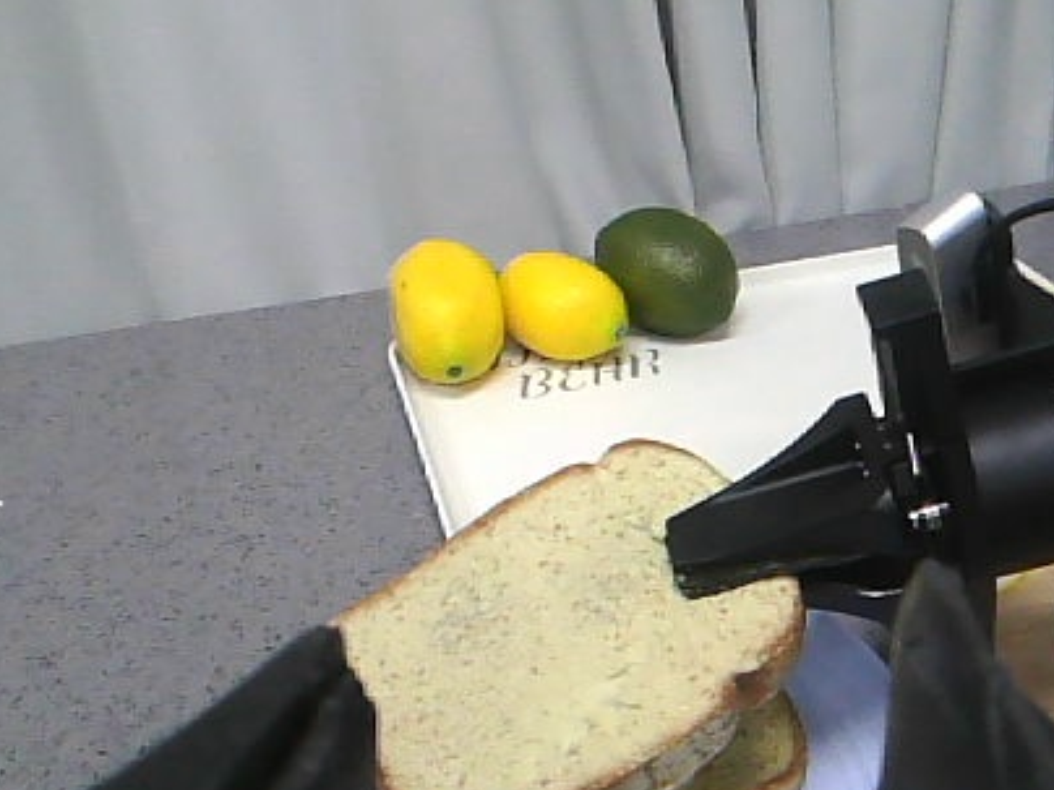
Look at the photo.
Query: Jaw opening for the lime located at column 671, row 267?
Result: About 6.2 cm.
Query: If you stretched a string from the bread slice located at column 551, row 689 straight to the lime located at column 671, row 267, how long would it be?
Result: About 36.6 cm.
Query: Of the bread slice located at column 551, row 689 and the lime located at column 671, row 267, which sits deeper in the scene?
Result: The lime.
